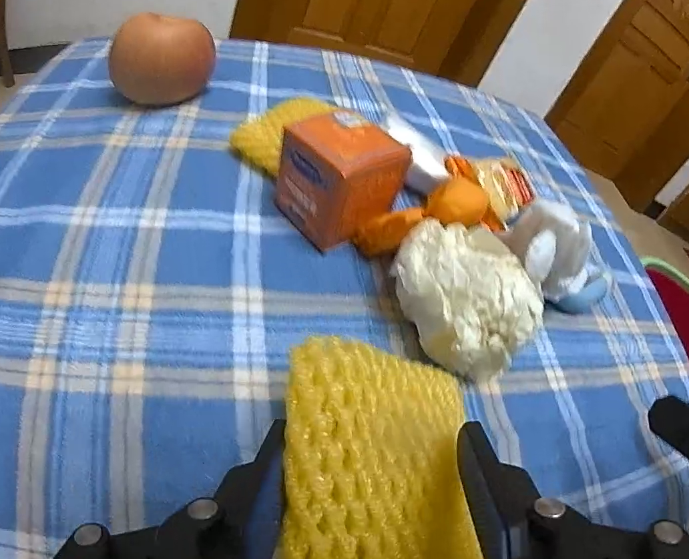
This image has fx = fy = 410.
the spot at pixel (95, 75) camera range: 261 millimeters
the spot at pixel (39, 416) depth value: 113 millimeters
depth reading for the spot at pixel (628, 95): 1613 millimeters
the spot at pixel (258, 176) depth (from camera): 222 millimeters
deeper of the spot at pixel (592, 147) and the spot at pixel (356, 316): the spot at pixel (592, 147)
the spot at pixel (436, 343) observed depth: 156 millimeters
the spot at pixel (436, 343)–the spot at pixel (95, 75) distance: 328 millimeters
